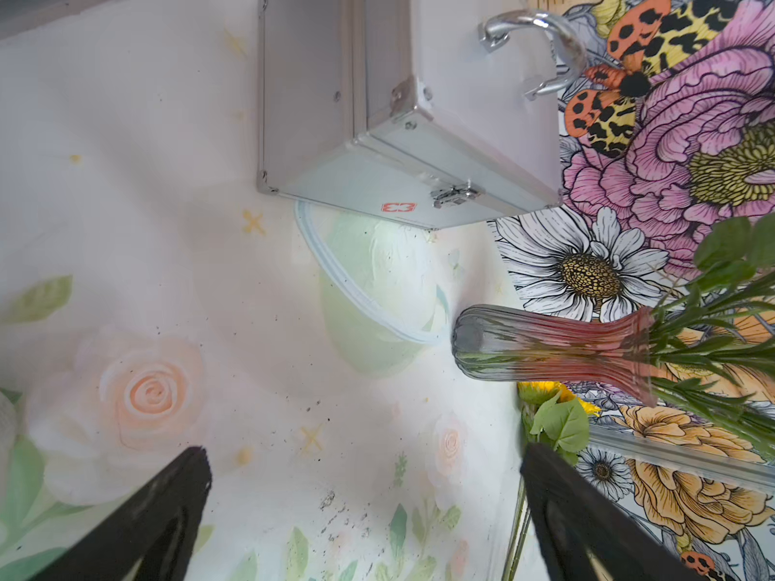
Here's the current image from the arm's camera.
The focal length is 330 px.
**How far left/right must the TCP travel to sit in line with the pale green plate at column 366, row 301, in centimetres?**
Left by 0.3 centimetres

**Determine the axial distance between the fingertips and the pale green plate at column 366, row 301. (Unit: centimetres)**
24.3 centimetres

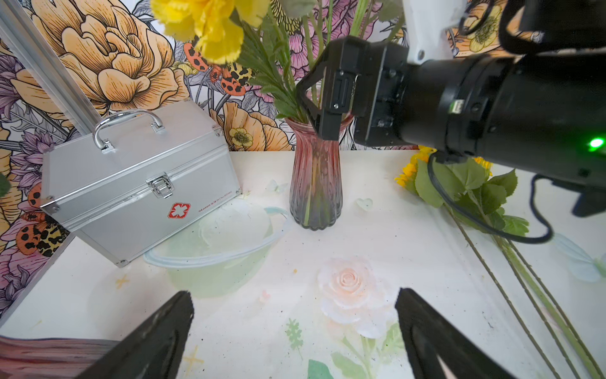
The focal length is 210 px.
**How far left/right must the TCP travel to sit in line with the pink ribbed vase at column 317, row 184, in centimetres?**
Right by 3.2 centimetres

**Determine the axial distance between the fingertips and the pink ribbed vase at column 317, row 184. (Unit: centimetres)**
23.3 centimetres

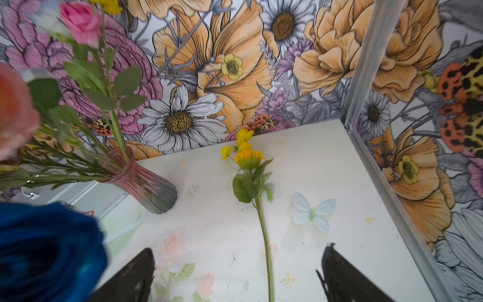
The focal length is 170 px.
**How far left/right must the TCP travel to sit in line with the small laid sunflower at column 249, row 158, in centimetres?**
Right by 3.2 centimetres

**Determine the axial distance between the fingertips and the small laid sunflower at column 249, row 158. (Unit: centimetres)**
36.9 centimetres

